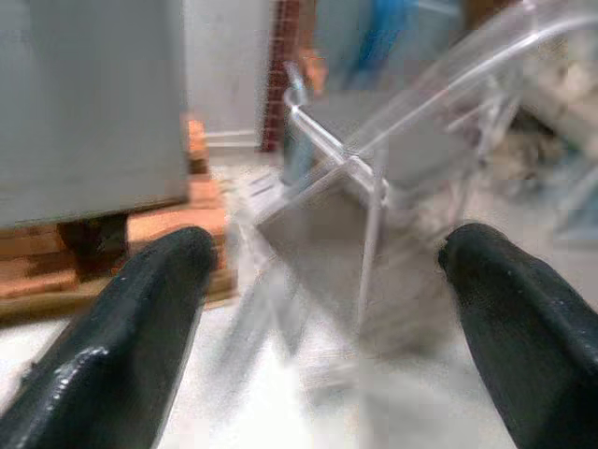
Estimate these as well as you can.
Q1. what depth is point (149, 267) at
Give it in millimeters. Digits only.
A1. 73

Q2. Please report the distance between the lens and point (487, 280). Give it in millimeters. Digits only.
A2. 81

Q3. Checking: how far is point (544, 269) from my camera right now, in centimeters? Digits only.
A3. 7.2

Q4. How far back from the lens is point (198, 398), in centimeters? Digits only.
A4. 76.1

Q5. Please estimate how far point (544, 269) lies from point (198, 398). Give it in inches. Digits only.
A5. 31.9

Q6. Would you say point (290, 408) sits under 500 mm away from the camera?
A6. No.

